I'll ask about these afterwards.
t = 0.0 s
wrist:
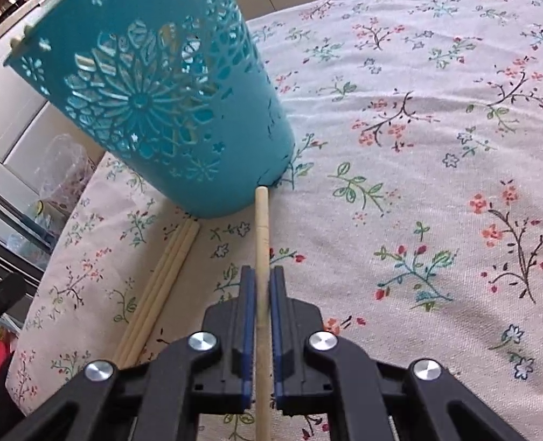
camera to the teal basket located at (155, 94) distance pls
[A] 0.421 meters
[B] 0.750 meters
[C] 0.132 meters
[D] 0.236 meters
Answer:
[C] 0.132 meters
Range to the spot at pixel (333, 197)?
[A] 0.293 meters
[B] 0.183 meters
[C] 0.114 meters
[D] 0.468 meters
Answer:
[B] 0.183 meters
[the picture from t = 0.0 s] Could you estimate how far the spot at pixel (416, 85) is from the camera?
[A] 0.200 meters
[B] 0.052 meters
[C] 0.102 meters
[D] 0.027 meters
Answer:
[A] 0.200 meters
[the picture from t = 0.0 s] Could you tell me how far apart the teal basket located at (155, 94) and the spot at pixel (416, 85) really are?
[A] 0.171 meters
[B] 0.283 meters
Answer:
[A] 0.171 meters
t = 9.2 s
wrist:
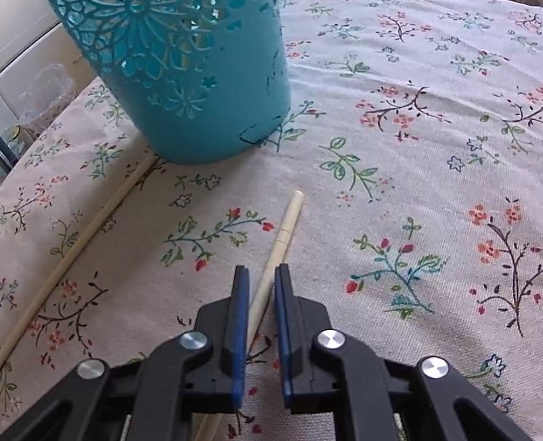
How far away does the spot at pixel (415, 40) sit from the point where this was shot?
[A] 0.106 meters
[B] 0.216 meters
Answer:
[B] 0.216 meters
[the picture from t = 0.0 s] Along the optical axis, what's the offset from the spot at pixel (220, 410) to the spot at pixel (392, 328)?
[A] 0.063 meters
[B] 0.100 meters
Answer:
[A] 0.063 meters
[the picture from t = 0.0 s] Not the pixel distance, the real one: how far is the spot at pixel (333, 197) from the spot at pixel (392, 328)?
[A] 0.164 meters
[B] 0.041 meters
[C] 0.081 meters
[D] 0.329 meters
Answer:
[C] 0.081 meters
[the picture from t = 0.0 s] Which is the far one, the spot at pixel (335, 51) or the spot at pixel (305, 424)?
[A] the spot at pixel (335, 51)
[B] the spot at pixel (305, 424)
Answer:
[A] the spot at pixel (335, 51)
